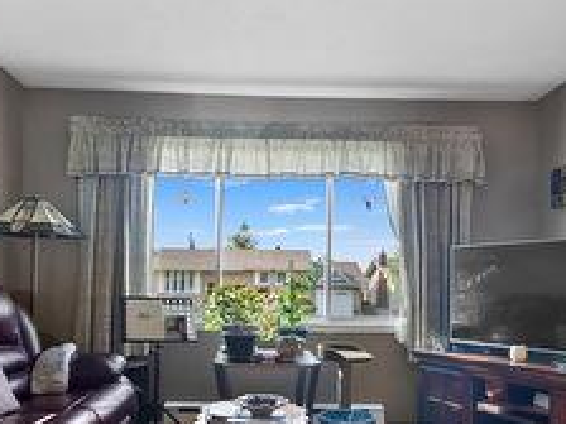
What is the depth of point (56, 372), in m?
3.299
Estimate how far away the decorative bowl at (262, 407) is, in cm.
277.5
